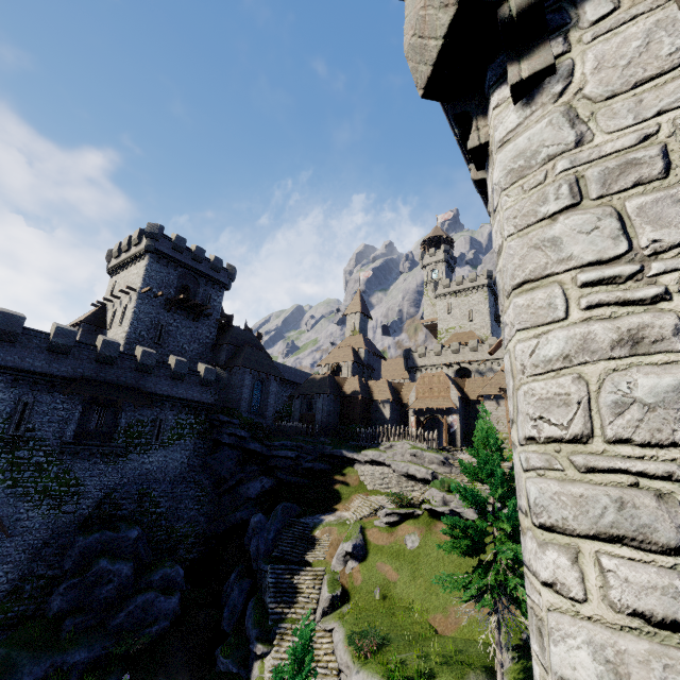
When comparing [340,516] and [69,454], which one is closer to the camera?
[69,454]

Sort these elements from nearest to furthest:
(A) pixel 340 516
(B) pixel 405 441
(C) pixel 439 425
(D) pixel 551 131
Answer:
(D) pixel 551 131 < (A) pixel 340 516 < (B) pixel 405 441 < (C) pixel 439 425

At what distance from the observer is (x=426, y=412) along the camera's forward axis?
4262 cm

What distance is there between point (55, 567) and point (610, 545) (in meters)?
32.1

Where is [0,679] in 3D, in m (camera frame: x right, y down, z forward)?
(-17.32, 17.32, 17.34)

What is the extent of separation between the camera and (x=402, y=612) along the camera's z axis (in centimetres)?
1888

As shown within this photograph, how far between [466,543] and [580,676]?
1423 centimetres

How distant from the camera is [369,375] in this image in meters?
55.1

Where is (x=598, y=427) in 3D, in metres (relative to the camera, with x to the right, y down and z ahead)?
(1.40, 0.47, 1.84)

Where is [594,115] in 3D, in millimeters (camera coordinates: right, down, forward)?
(1747, -1543, 2334)

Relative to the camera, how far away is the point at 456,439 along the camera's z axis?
39344 millimetres

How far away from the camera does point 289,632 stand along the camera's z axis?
19938mm

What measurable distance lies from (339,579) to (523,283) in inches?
1052

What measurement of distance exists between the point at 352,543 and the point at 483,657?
10796mm

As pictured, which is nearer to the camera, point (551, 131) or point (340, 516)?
point (551, 131)

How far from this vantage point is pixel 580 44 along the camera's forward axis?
255 centimetres

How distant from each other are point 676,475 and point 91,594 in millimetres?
30614

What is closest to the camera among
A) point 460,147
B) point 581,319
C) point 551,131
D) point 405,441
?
point 581,319

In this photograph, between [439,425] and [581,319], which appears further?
[439,425]

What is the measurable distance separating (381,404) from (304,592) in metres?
26.3

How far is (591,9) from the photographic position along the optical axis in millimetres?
2590

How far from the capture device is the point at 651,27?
2285mm

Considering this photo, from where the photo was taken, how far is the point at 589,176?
2.23 metres
